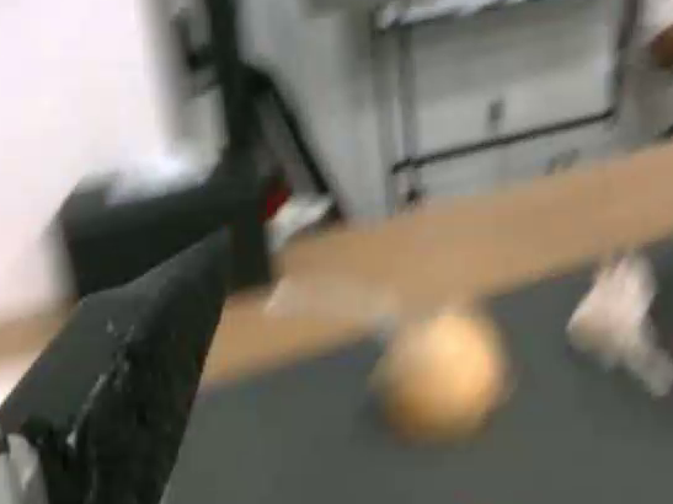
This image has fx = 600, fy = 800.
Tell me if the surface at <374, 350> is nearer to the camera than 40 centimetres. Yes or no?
No.
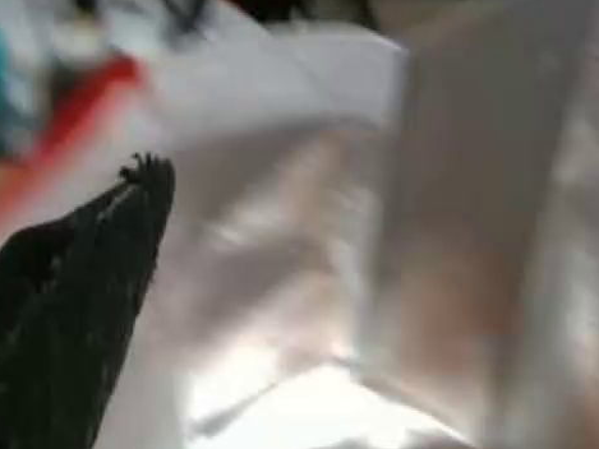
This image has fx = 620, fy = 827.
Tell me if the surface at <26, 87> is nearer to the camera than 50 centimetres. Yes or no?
No.
